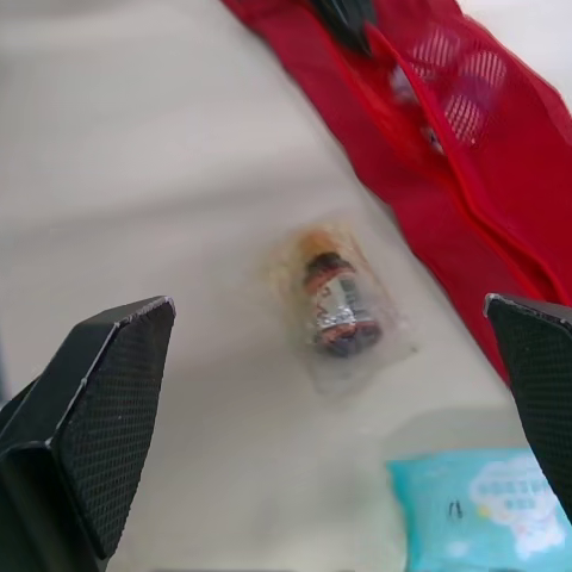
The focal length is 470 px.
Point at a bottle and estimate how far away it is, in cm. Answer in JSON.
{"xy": [346, 328], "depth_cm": 20.4}
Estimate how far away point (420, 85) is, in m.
0.286
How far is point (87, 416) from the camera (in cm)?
6.2
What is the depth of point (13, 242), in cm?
22.0
